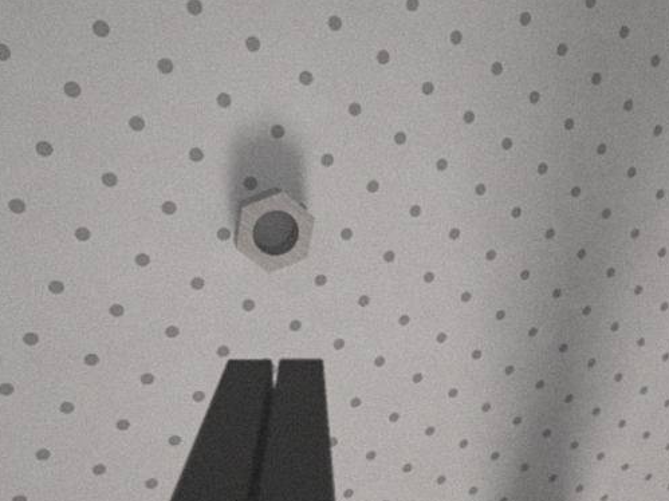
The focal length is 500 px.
viewer distance to the spot at x=252, y=10 - 207 mm
camera depth of the nut at x=280, y=251 - 226 mm
camera depth of the spot at x=549, y=477 - 325 mm
sensor-to-spot at x=373, y=448 distance - 282 mm
the spot at x=392, y=427 distance from viewpoint - 282 mm
the spot at x=496, y=190/the spot at x=141, y=148 closer to camera - the spot at x=141, y=148
viewer distance to the spot at x=496, y=351 - 287 mm
the spot at x=141, y=148–the nut at x=280, y=251 distance - 74 mm
